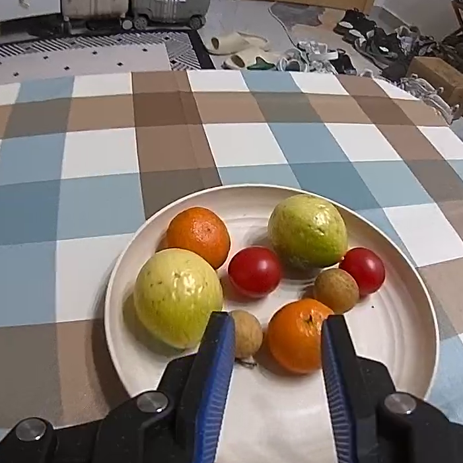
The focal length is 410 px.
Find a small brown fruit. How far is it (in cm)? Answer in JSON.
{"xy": [336, 287], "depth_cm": 23.9}
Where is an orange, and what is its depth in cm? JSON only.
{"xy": [292, 335], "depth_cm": 20.6}
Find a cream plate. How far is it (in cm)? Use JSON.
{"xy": [277, 422], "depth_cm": 19.8}
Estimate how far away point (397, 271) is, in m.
0.272
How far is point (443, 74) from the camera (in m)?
1.407
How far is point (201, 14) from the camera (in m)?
1.566
